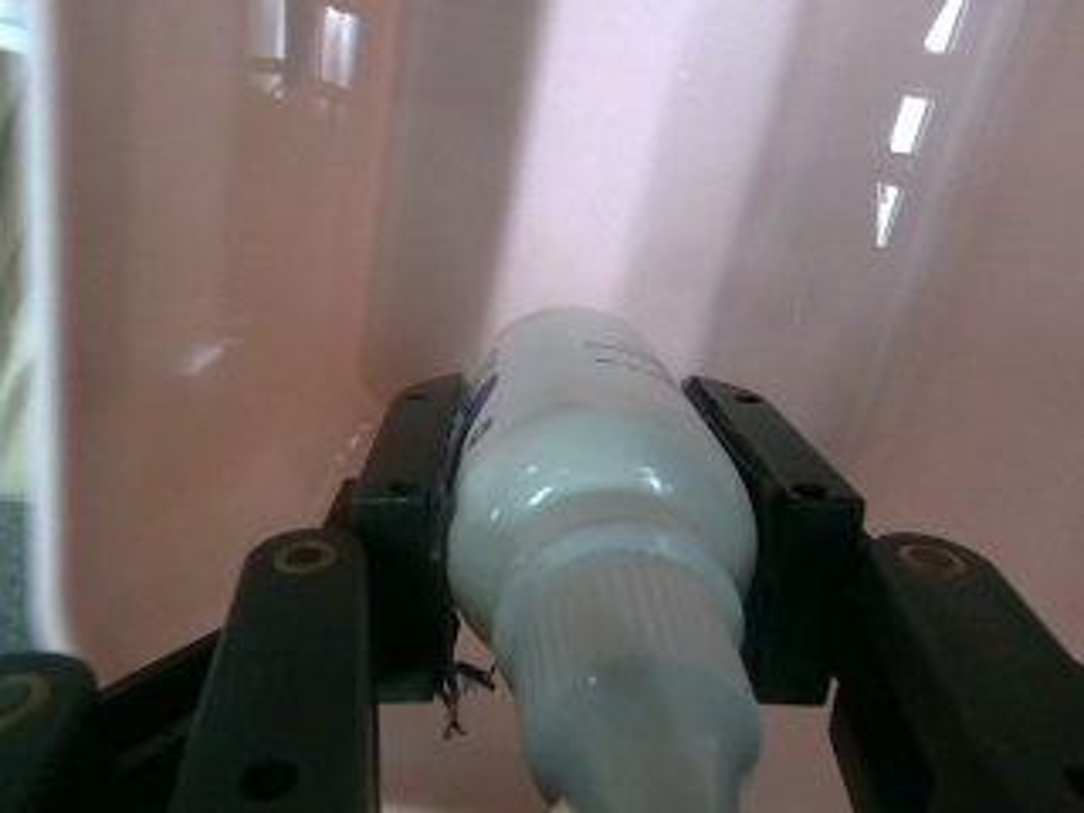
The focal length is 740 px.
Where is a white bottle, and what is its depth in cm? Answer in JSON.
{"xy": [604, 523], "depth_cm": 6.7}
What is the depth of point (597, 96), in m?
0.178
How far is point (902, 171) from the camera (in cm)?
17.8
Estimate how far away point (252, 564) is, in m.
0.071
